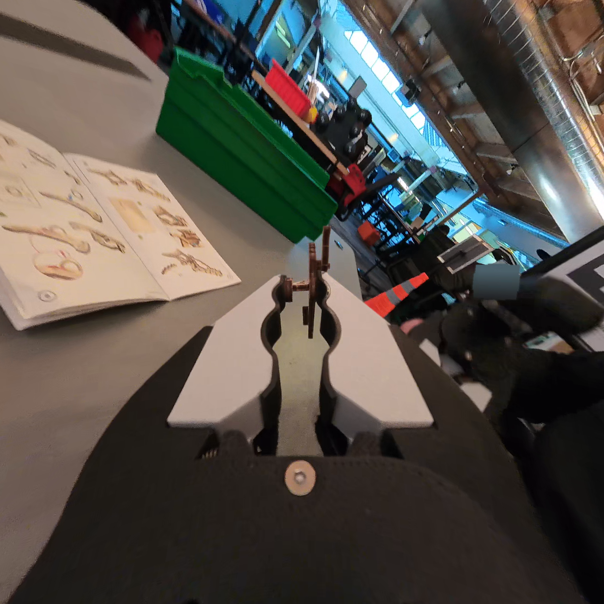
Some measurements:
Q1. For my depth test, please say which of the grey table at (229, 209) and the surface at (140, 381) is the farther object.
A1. The grey table at (229, 209)

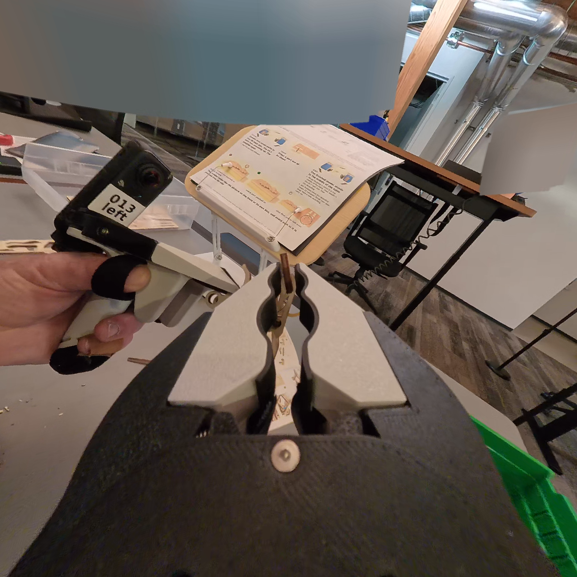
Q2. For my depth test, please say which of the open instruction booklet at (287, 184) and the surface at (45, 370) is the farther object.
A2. The open instruction booklet at (287, 184)

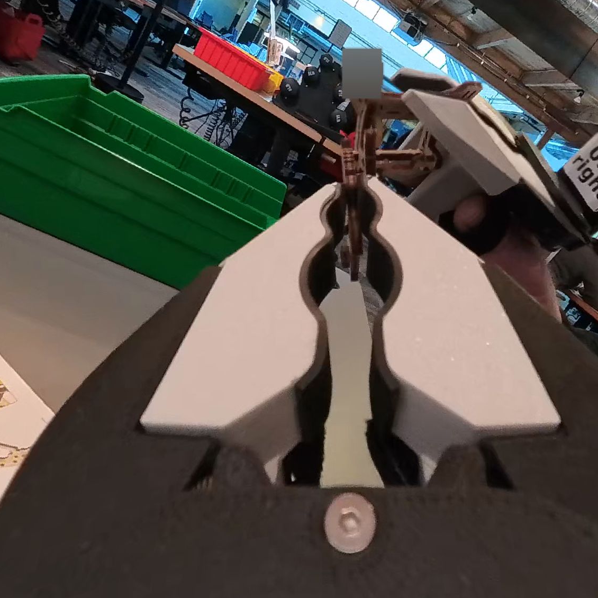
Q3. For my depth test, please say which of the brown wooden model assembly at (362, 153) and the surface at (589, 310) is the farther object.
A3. The surface at (589, 310)

